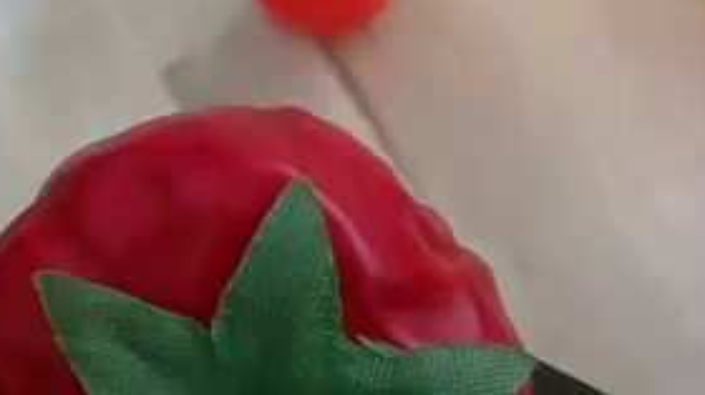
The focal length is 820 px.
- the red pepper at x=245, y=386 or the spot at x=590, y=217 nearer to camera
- The red pepper at x=245, y=386
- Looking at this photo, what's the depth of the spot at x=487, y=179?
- About 22.8 centimeters
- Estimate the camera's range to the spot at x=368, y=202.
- About 8.0 centimeters
